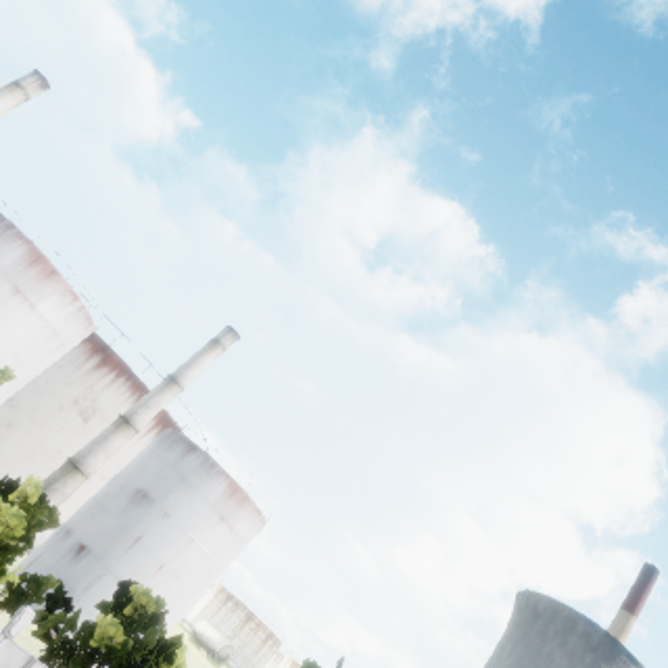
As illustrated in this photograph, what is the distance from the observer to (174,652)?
28121 millimetres

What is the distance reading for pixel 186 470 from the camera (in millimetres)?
59834

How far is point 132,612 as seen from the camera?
28276 mm

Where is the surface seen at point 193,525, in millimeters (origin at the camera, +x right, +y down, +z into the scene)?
(-11274, 15969, 58504)

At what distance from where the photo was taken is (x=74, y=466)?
2086 inches

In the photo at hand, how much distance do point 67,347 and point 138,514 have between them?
592 inches

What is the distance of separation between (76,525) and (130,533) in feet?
16.8

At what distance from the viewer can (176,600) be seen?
58367 millimetres

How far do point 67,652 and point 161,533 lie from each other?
100.0ft

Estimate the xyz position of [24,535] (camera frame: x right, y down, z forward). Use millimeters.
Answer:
(-10255, 6790, 24306)

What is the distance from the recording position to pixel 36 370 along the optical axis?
173 ft

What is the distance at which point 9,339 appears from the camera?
49.1 meters

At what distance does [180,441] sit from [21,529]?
1489 inches

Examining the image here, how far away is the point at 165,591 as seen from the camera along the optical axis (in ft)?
188

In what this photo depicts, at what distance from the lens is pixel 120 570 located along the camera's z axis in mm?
56057

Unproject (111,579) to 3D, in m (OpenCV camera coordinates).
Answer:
(-16.94, 19.24, 55.76)
